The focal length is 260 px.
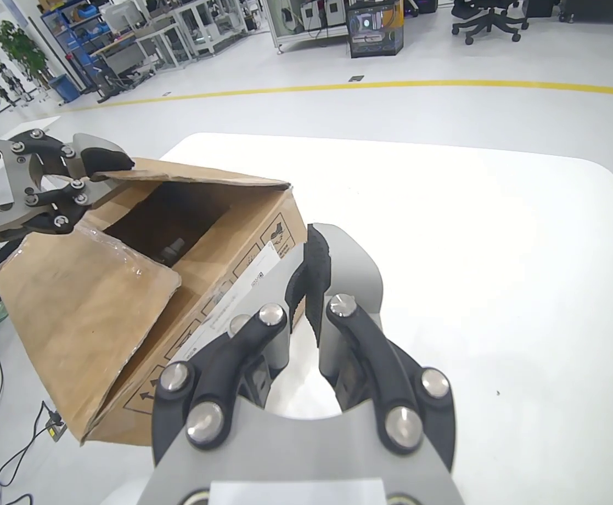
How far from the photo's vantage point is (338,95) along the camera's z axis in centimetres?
209.3

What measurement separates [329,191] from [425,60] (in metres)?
2.505

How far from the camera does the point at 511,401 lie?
234 mm

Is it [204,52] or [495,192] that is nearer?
[495,192]

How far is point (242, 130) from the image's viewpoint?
83.74 inches

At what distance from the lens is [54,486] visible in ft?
2.819

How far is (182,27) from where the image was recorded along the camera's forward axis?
12.607ft

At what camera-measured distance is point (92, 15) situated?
4.219 meters

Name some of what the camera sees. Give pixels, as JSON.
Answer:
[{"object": "black cable", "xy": [13, 459]}]

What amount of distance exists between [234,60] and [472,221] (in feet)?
14.377

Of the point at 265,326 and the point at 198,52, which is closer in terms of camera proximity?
the point at 265,326

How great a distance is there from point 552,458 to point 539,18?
12.825ft

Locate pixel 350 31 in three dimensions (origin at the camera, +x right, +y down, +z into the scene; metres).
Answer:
(0.417, -2.151, 2.395)

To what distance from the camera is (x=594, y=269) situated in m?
0.277

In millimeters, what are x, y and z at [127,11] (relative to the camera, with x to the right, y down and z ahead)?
(-2974, -3972, 3921)

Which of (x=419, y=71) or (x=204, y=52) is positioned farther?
(x=204, y=52)

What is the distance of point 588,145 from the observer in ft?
3.837

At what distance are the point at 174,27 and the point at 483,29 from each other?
4299 mm
